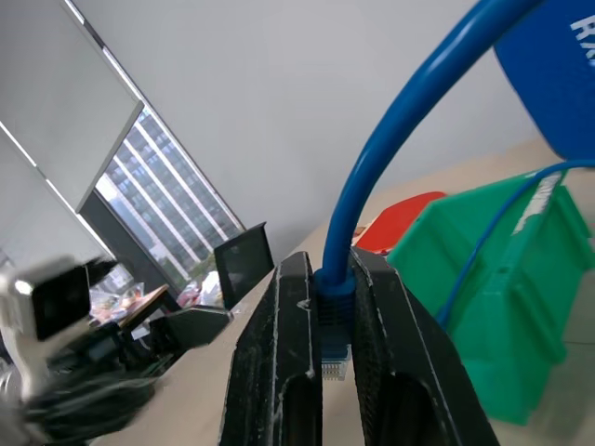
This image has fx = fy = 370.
Prompt: Which of these is closer to the viewer: pixel (264,319) or pixel (100,329)?
Response: pixel (264,319)

Prompt: Which of these is closer to the viewer: pixel (494,390) or pixel (74,263)?
Response: pixel (494,390)

Prompt: camera to pixel (46,285) distance pls
[centimetres]
Response: 22.5 cm

Prompt: what depth is pixel (552,334) at
[centimetres]
Response: 21.7 cm

Prompt: Depth estimate for pixel (548,330), please. [centimetres]
Response: 21.4 cm

